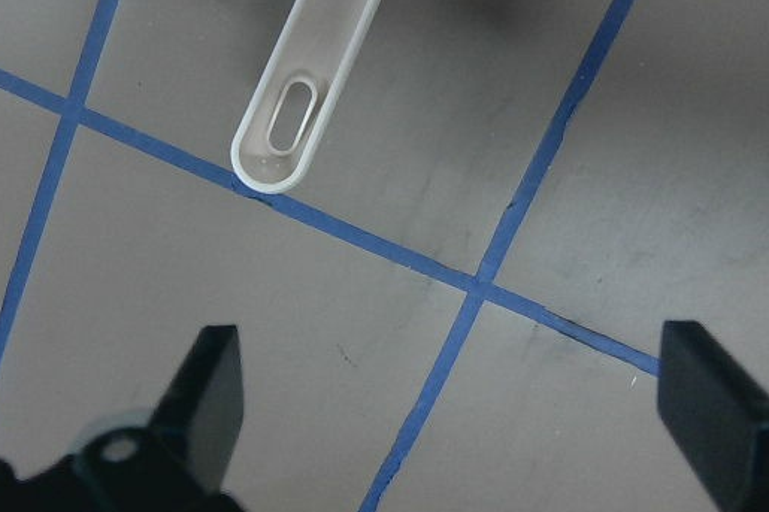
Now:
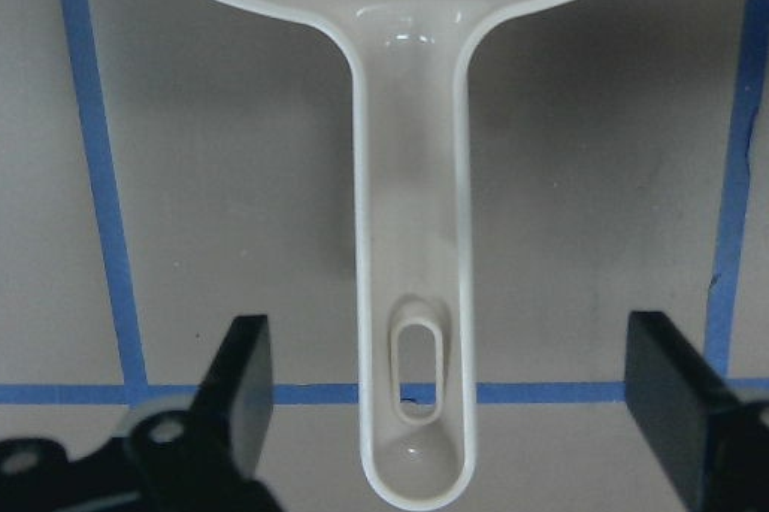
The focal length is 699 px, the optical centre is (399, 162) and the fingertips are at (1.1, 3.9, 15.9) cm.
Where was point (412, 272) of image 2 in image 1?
[314, 58]
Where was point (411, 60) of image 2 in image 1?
out of view
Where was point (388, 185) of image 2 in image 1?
out of view
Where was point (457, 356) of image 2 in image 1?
[318, 116]
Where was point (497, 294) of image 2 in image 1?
[361, 151]
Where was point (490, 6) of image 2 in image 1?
out of view
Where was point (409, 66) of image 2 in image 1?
out of view
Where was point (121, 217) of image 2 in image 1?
out of view
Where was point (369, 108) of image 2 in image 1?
out of view
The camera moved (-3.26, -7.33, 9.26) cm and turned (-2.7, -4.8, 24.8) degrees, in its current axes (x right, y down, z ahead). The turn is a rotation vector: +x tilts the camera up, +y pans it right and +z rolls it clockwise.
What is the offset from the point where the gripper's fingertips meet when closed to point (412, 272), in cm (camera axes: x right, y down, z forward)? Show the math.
Match in image 1: (314, 58)
Lens distortion: small
Corrected for the turn = (314, 58) rotated by (2.7, 4.8, -24.8) degrees = (328, 59)
Shift in y = 59 - 272 = -213 px
Pixels from centre = 59 - 162 = -103 px
Depth = (focal length · move down - pixels from centre · move ahead) / shift = (699 · (-7.33) - (-103) · 9.26) / (-213) = (-5123.67 - (-953.78)) / (-213) = -4169.89 / (-213) = 19.6 cm
Right of the camera = (x - centre x) · depth / focal length = (412 - 399) · 19.6 / 699 = 0.4 cm
Down from the camera = (y - centre y) · depth / focal length = (272 - 162) · 19.6 / 699 = 3.1 cm
Offset = (right, down, depth) - fingertips = (0.4, 3.1, 19.6) - (1.1, 3.9, 15.9) = (-0.7, -0.8, 3.7) cm
Between the fingers? no
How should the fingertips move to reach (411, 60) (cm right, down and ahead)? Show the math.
Match in image 1: out of view, so can't triangulate
Depth by eye ≈ 19.0 cm
Right of the camera = (x - centre x) · depth / focal length = (411 - 399) · 19.0 / 699 = 0.3 cm
Down from the camera = (y - centre y) · depth / focal length = (60 - 162) · 19.0 / 699 = -2.8 cm
Offset = (right, down, depth) - fingertips = (0.3, -2.8, 19.0) - (1.1, 3.9, 15.9) = (-0.8, -6.7, 3.1) cm
Between the fingers? no
